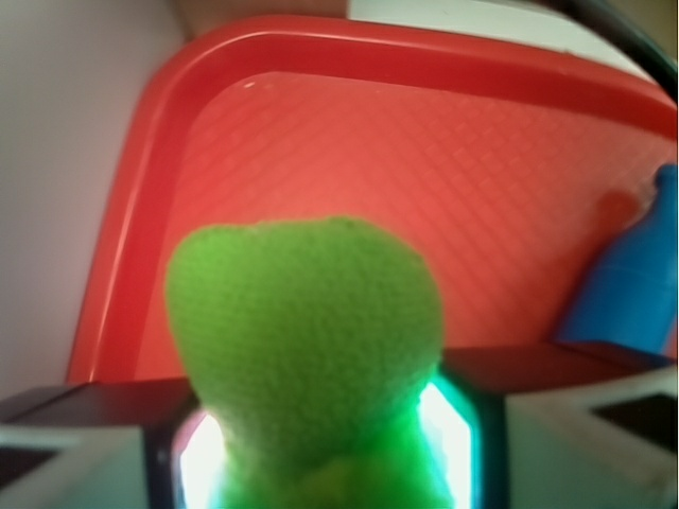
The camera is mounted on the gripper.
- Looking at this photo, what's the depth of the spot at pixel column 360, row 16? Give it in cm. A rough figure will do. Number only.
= 15
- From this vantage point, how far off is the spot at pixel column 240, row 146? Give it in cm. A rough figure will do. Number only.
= 15
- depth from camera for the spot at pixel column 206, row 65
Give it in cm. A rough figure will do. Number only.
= 14
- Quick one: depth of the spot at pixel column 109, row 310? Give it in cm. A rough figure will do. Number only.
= 13
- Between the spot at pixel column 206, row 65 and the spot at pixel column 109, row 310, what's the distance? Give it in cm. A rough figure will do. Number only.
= 10
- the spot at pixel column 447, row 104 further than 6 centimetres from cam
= Yes.
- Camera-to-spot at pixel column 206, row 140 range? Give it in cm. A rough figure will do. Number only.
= 15
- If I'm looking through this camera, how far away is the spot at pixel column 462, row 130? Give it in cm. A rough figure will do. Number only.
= 15
